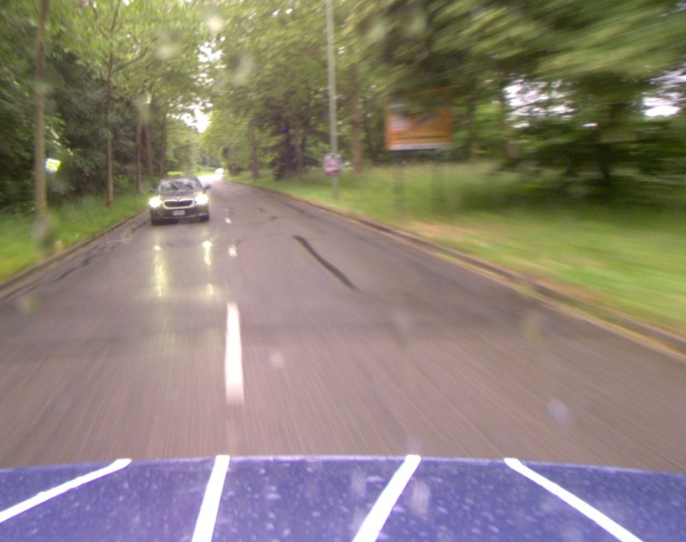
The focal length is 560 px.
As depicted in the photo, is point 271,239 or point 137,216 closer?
point 271,239

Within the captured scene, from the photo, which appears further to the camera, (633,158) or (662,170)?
(633,158)

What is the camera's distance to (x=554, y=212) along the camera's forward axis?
45.1 ft

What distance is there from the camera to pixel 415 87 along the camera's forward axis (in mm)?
12382

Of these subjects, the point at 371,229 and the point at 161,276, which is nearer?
the point at 161,276

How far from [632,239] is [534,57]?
3432 mm

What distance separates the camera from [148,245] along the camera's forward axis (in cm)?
1285

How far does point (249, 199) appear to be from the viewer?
34244mm

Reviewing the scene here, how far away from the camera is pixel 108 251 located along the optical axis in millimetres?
12164

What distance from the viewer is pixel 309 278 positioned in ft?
29.6

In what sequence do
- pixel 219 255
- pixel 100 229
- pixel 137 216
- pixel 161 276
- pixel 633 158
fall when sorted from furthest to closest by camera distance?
pixel 137 216 > pixel 100 229 > pixel 633 158 > pixel 219 255 > pixel 161 276

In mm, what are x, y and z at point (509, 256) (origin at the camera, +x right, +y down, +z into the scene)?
(2547, -304, 9933)

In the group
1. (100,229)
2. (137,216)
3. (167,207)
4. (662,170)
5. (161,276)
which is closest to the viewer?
(161,276)

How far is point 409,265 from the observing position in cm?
1031

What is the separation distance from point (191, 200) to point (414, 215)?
659 cm

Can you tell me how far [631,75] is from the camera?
28.4 feet

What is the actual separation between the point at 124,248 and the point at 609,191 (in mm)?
10869

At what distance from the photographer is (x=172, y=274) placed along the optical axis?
9094 mm

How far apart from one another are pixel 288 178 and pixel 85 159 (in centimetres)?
3229

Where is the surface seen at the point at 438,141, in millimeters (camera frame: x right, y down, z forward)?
(2295, -3297, 14678)

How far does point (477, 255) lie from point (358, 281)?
2.23 m

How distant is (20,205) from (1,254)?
364 inches

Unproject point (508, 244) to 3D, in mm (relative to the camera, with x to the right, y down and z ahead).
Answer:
(2798, -546, 10926)
